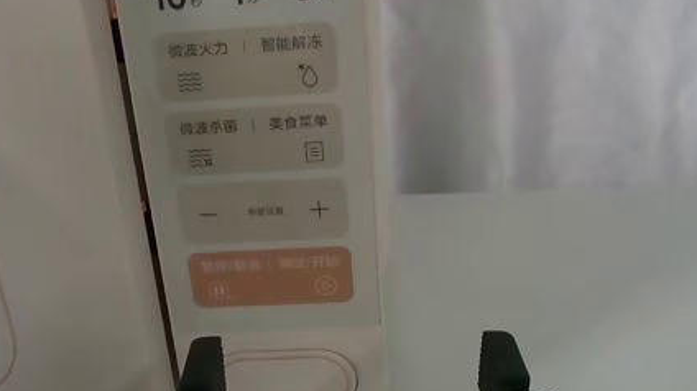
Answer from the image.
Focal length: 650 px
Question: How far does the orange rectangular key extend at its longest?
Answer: 0.059 m.

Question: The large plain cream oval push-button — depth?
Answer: 0.250 m.

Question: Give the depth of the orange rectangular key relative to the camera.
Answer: 0.235 m.

